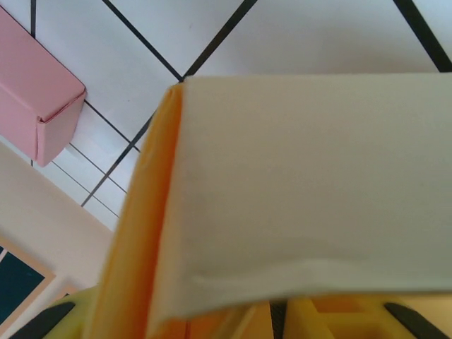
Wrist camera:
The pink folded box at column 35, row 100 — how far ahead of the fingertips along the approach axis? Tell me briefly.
Something like 121 mm.
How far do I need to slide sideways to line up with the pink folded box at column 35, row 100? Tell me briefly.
For the pink folded box at column 35, row 100: 131 mm to the left.
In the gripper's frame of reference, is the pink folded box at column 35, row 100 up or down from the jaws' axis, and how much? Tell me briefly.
Should be 32 mm up.
